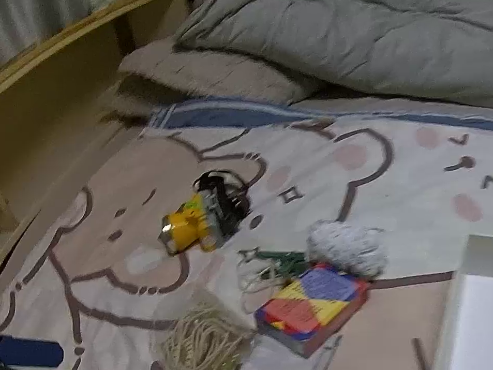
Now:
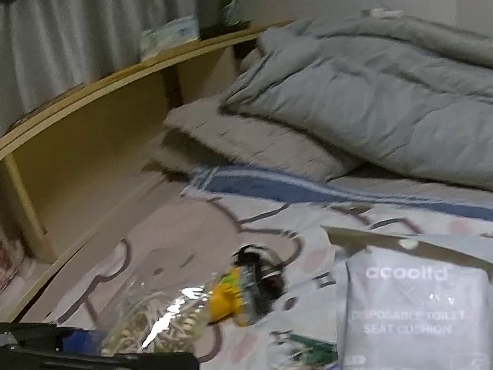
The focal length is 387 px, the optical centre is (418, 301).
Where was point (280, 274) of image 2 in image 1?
[244, 194]
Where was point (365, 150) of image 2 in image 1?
[325, 71]
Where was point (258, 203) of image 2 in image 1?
[218, 132]
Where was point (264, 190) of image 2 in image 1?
[223, 119]
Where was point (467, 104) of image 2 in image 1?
[429, 21]
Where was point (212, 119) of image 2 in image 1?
[167, 58]
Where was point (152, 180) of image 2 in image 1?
[110, 129]
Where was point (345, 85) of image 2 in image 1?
[303, 10]
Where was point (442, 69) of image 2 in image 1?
out of view
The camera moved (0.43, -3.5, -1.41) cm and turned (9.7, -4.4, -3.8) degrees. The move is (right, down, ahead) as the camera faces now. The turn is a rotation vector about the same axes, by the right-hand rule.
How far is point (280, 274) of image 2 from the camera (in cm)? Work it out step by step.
In image 1: (244, 194)
Lens distortion: too large to triangulate
Depth by eye ≈ 49.5 cm
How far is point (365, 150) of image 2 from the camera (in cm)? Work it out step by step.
In image 1: (325, 71)
Lens distortion: too large to triangulate
Depth by eye ≈ 68.3 cm
